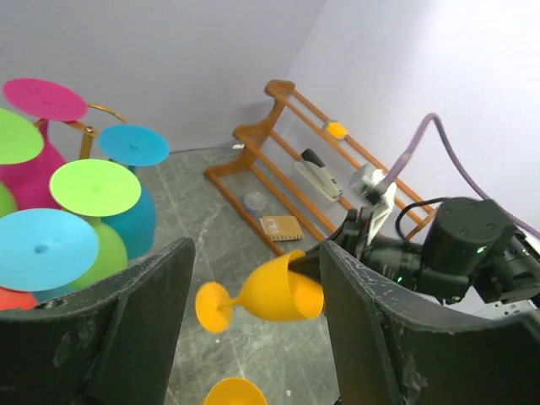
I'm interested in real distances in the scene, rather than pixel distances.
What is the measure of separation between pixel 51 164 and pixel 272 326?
0.496 metres

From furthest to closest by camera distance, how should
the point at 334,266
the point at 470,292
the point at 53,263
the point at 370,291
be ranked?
the point at 470,292 > the point at 53,263 > the point at 334,266 > the point at 370,291

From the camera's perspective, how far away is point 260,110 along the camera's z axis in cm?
106.2

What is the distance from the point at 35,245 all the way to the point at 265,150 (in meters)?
0.785

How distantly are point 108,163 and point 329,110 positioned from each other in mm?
739

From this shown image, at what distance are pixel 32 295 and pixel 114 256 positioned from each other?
0.137 meters

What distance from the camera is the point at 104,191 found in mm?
300

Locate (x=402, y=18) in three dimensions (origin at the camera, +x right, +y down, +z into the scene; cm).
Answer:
(31.6, -44.2, 77.8)

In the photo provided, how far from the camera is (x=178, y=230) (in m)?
0.748

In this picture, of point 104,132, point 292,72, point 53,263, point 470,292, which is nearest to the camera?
point 53,263

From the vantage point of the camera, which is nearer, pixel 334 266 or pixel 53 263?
pixel 334 266

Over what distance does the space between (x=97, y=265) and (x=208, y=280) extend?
1.212 ft

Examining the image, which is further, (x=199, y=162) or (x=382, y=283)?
(x=199, y=162)

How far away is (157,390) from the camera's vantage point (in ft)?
0.347

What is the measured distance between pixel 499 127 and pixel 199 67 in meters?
0.687

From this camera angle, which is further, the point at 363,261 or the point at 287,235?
the point at 287,235

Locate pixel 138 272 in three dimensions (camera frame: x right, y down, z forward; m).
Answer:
(-0.040, 0.021, 0.102)

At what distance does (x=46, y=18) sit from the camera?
1.678 feet

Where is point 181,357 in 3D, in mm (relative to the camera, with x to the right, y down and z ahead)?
(-148, 259, 557)

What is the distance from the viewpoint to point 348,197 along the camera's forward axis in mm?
939

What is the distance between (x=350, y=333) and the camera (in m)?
0.098

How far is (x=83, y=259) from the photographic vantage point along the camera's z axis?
24.4 cm

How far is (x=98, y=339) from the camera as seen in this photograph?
0.234ft
